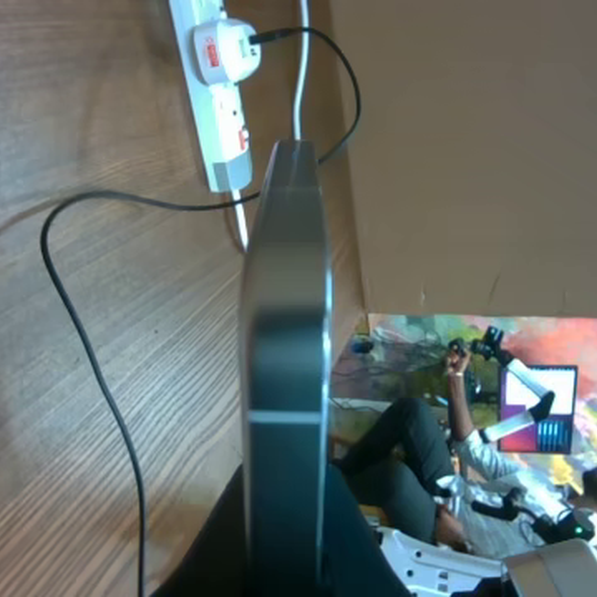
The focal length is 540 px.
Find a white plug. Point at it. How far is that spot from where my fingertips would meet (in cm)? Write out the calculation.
Where the fingertips would meet: pixel (284, 490), depth ≈ 9.5 cm
White plug: pixel (228, 55), depth ≈ 44.6 cm
Forward = object depth - fingertip depth = 44.6 - 9.5 = 35.1 cm
Right of the fingertips ≈ -5.0 cm
Down from the fingertips ≈ -23.8 cm
Total distance = sqrt(forward^2 + right^2 + down^2) = sqrt(35.1^2 + (-5.0)^2 + (-23.8)^2) = 42.7 cm
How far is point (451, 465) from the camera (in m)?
1.804
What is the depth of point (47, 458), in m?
0.361
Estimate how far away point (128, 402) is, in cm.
43.3
